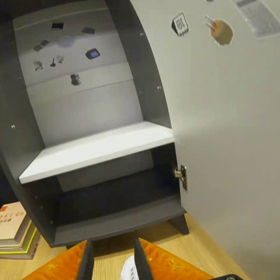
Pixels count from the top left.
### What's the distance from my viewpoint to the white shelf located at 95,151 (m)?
About 0.38 meters.

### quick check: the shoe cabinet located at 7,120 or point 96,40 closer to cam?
The shoe cabinet located at 7,120.

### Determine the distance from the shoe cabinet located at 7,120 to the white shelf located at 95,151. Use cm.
About 20 centimeters.

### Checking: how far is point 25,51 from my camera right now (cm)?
About 49 centimeters.

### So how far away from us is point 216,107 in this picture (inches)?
About 9 inches.

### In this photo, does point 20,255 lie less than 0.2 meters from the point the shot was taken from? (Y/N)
N.

